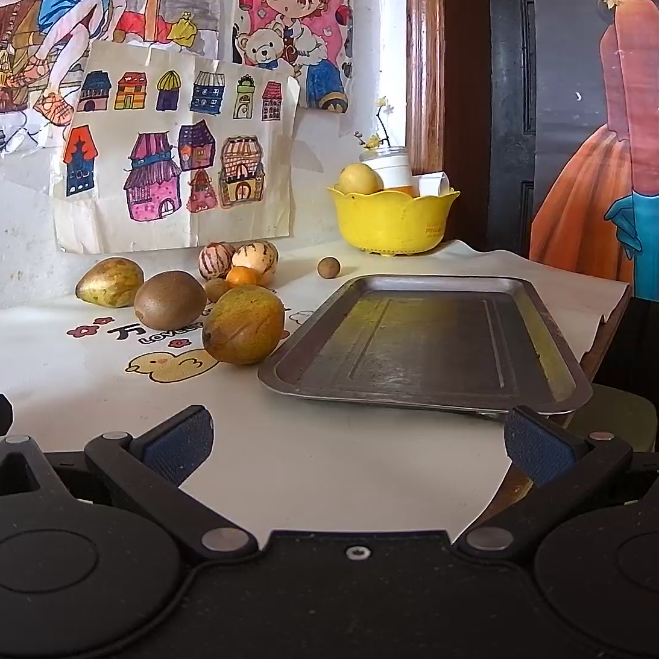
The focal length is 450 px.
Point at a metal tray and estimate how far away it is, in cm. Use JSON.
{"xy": [482, 346], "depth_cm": 34.8}
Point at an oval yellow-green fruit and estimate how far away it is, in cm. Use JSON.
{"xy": [244, 324], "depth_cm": 29.3}
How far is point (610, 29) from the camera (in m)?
0.686
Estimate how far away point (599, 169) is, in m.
0.790
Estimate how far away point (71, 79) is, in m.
0.392
